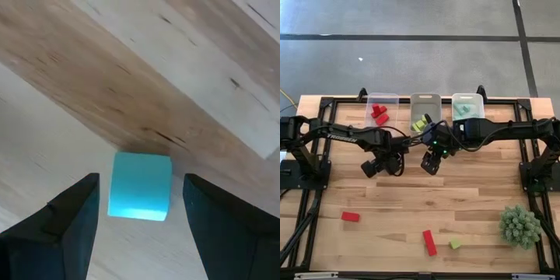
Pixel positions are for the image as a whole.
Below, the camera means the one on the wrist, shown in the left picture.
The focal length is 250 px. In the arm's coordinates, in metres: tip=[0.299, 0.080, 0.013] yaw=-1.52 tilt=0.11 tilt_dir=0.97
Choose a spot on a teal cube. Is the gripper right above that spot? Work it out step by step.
Teal cube: pixel (139, 186)
Spot straight below the gripper: (146, 173)
Error right in the image ≈ -0.003 m
Error up in the image ≈ -0.006 m
Image right, in the arm's axes = (cos(yaw), sin(yaw)) = (cos(-1.52), sin(-1.52)) = (0.051, -0.999)
Image up, in the arm's axes = (-sin(yaw), cos(yaw)) = (0.999, 0.051)
Move = error right × image right + error up × image up = -0.003 × (0.051, -0.999) + (-0.006) × (0.999, 0.051) = (-0.006, 0.003) m
Goal = tip + move = (0.299, 0.080) + (-0.006, 0.003) = (0.293, 0.083) m
Distance to move = √((-0.006)² + 0.003²) = 0.007 m
Lined up (within 0.02 m)? 0.007 < 0.02, so yes
